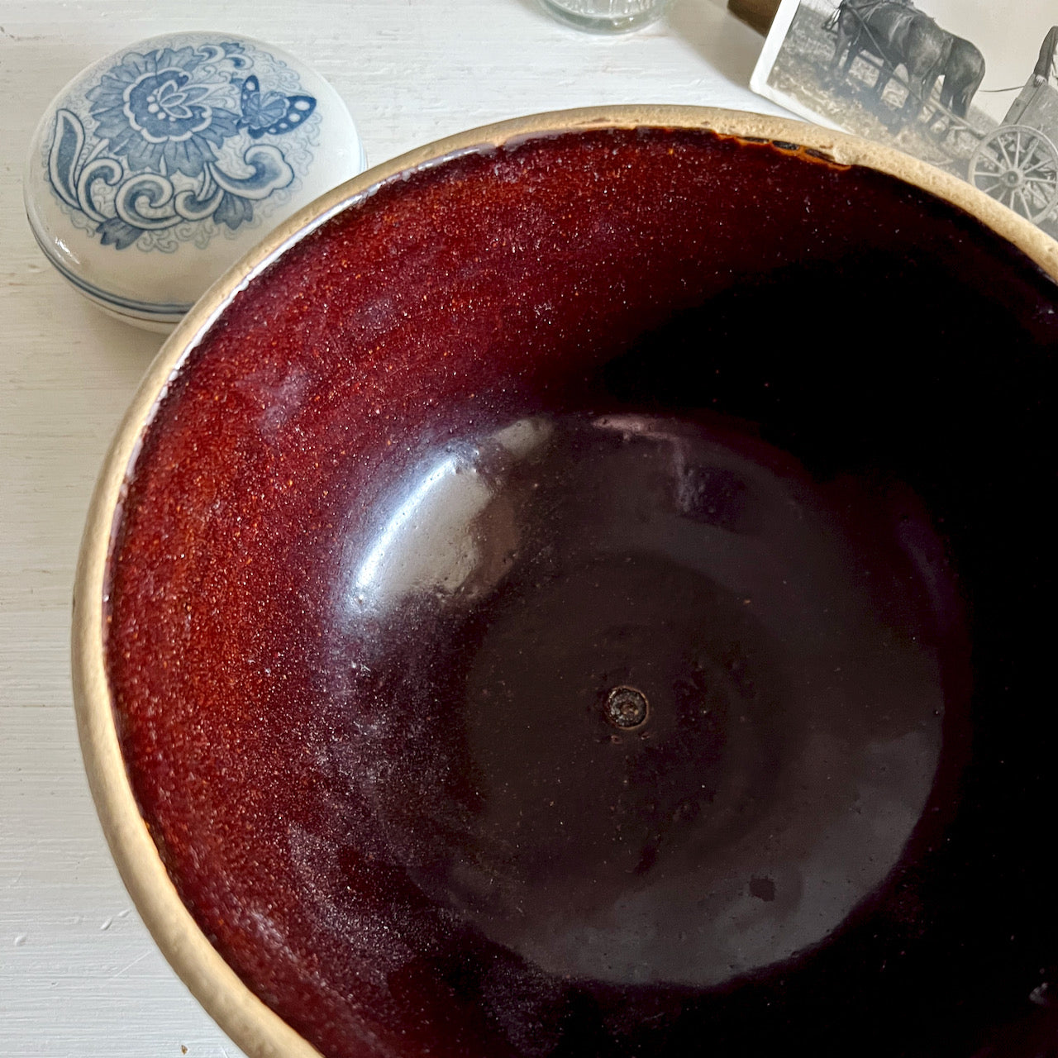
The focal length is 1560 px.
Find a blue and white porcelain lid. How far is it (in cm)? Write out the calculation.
Position in the image: (180, 166)
Edge pixels: (40, 245), (326, 83)
Size in pixels = sqrt((326 - 40)^2 + (245 - 83)^2) = 329 px
Actual size: about 8.2 cm
Distance = focal length * actual size / size in pixels = 1560 * 8.2 / 329 = 38.9 cm
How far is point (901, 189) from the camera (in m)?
0.342
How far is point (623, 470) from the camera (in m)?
0.414
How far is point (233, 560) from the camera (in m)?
0.353
